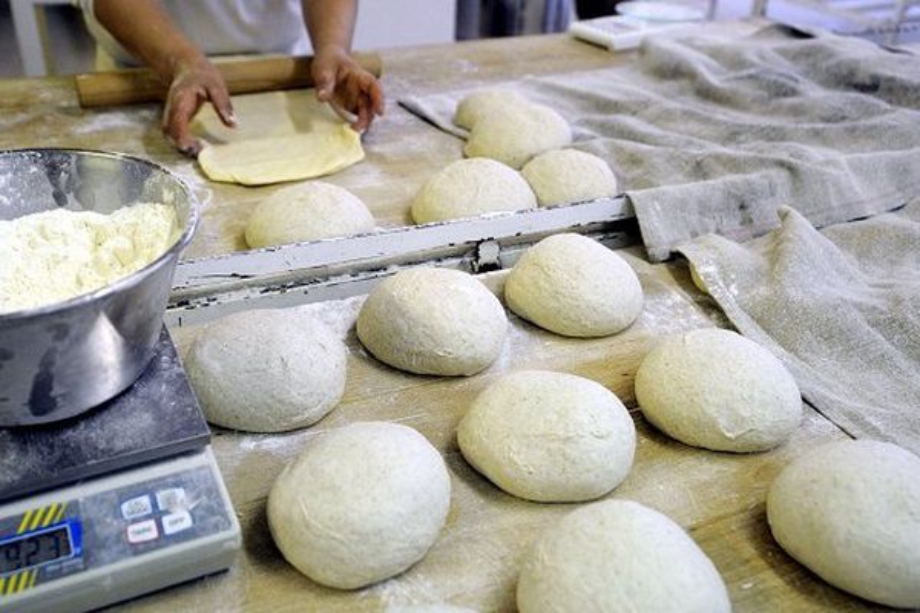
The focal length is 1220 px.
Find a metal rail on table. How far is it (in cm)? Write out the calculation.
Pixel: (377, 256)
Edge pixels: (170, 298), (630, 210)
Apparent size = √((630 − 170)² + (298 − 210)²) = 468 px
Actual size ≈ 52.1 cm
Depth = focal length × actual size / apparent size = 1220 × 52.1 / 468 = 135.8 cm
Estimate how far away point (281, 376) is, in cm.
115.3
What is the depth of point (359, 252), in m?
1.346
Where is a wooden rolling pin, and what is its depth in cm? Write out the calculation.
Pixel: (230, 69)
Edge pixels: (77, 91), (381, 63)
Apparent size = √((381 − 77)² + (91 − 63)²) = 305 px
Actual size ≈ 42.8 cm
Depth = focal length × actual size / apparent size = 1220 × 42.8 / 305 = 171.2 cm
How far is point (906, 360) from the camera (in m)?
1.284
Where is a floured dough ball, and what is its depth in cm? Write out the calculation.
Pixel: (359, 504)
Edge pixels: (278, 547), (442, 460)
Apparent size = √((442 − 278)² + (547 − 460)²) = 186 px
Actual size ≈ 16.1 cm
Depth = focal length × actual size / apparent size = 1220 × 16.1 / 186 = 105.6 cm
